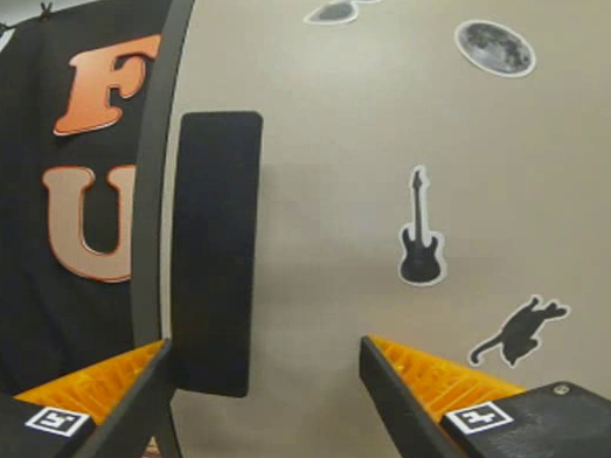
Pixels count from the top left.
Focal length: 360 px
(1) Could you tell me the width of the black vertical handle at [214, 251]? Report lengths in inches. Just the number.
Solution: 1.4
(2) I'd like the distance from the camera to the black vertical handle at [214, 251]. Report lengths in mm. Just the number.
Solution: 146
